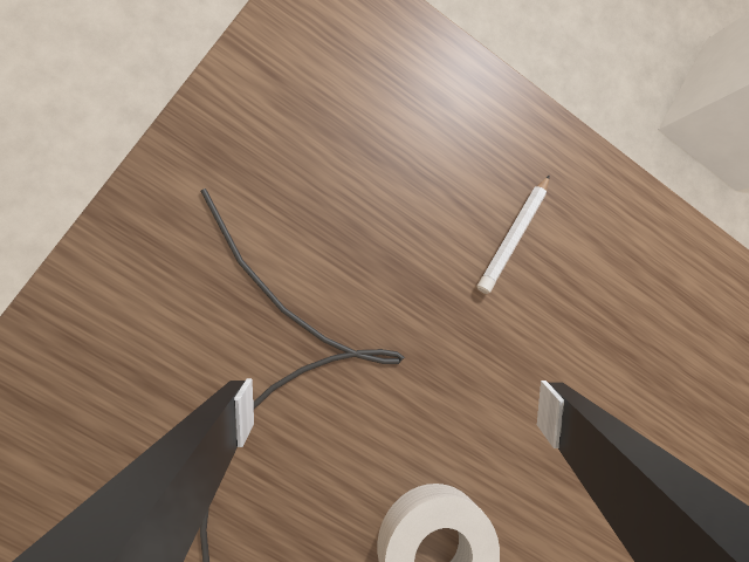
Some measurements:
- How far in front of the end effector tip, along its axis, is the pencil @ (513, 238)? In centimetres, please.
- Approximately 12.5 cm
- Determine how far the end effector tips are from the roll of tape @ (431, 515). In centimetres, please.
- Approximately 11.9 cm
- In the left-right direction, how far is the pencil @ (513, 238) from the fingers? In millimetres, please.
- Right 77 mm
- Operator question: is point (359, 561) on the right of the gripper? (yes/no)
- No
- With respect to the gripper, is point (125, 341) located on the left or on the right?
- Left
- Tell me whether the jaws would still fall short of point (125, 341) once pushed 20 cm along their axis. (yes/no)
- No
